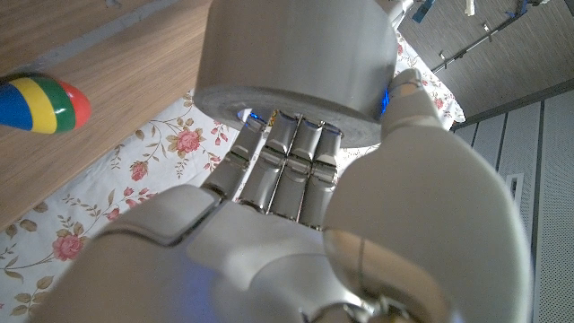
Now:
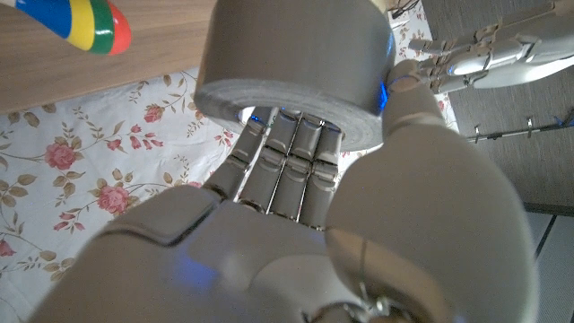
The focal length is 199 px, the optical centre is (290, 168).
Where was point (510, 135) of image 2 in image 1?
[474, 47]
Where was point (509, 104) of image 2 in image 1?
[461, 19]
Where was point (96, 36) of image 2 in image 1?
[57, 115]
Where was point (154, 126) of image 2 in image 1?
[144, 181]
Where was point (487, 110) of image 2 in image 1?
[444, 34]
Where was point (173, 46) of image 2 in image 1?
[132, 99]
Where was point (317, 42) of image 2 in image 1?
[237, 12]
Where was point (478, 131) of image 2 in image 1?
[444, 57]
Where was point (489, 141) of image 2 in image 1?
[457, 61]
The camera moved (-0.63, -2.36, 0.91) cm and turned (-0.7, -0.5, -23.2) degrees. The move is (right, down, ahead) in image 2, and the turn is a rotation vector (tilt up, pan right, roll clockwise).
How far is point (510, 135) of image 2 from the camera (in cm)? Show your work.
Same point in image 1: (474, 47)
Lens distortion: small, but non-square pixels can throw off triangulation
Depth ≈ 154.4 cm
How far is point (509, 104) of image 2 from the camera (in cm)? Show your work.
Same point in image 1: (461, 19)
Lens distortion: small, but non-square pixels can throw off triangulation
Depth ≈ 148.0 cm
